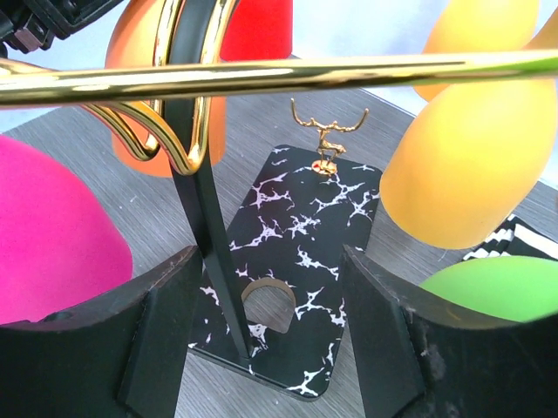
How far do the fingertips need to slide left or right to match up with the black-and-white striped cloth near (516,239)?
Right 25.4 centimetres
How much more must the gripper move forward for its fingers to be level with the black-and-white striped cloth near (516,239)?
12.3 centimetres
